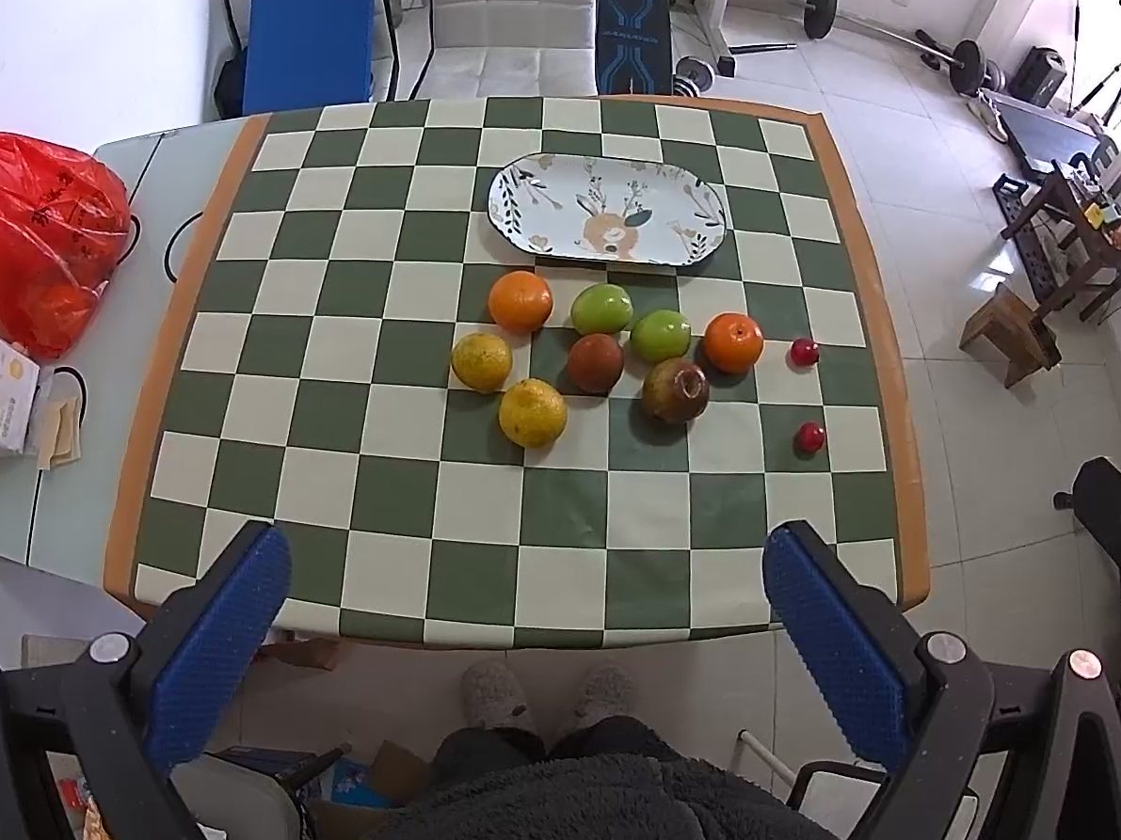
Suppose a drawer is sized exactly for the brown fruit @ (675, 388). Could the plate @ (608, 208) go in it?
no
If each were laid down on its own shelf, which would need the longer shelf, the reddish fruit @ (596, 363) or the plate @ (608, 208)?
the plate
